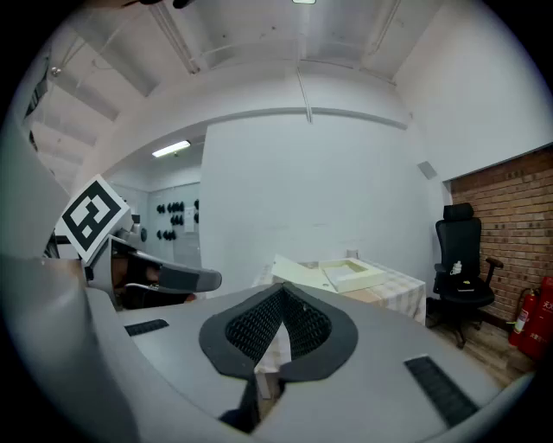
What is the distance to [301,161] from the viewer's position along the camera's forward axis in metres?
1.02

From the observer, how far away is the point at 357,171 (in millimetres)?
1000

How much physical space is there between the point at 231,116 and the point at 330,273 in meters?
1.58

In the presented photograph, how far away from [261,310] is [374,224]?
1201mm

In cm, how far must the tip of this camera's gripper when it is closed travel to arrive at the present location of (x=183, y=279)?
8.5

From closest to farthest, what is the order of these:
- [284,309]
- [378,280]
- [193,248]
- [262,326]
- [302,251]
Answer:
[262,326]
[284,309]
[378,280]
[302,251]
[193,248]

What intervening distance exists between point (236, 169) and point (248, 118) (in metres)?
0.57

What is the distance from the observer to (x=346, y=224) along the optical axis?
3.215 feet

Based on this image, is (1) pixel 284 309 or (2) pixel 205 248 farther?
(2) pixel 205 248

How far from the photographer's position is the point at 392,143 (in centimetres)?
100.3

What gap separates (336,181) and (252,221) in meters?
0.75

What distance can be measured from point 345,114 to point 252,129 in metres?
0.94

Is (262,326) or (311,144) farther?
(311,144)

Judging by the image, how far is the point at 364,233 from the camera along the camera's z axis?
970 millimetres

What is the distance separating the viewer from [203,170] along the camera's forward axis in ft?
3.46

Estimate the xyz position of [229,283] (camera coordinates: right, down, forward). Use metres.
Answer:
(-0.434, 0.528, 0.989)

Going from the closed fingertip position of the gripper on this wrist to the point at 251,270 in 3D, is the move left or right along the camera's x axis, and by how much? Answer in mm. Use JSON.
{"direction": "left", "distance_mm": 227}

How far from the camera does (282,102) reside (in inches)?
39.65

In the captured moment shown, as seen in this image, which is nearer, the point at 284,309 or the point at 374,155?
the point at 284,309

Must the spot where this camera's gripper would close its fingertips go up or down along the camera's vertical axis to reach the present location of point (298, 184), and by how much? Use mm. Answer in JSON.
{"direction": "up", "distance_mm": 335}

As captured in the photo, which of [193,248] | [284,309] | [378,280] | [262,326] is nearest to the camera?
[262,326]

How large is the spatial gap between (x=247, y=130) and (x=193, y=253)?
3.13 meters

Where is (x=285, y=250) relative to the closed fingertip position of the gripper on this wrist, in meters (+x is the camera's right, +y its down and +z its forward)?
(0.040, 0.180, 0.881)

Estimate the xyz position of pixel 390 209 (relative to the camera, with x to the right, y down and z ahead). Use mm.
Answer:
(974, -93, 970)

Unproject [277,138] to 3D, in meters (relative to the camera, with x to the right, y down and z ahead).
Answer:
(-0.031, -0.716, 1.042)

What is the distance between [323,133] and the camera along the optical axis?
103.1 cm

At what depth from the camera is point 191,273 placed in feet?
0.36
